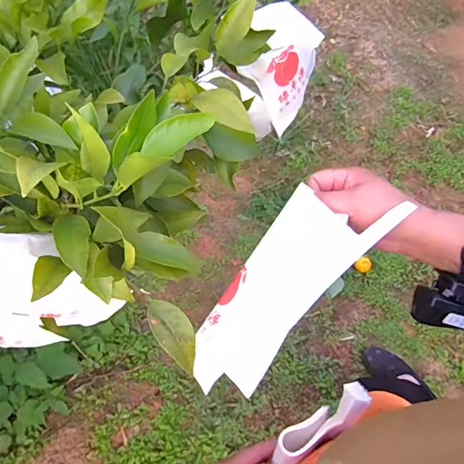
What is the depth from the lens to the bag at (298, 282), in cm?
39.2
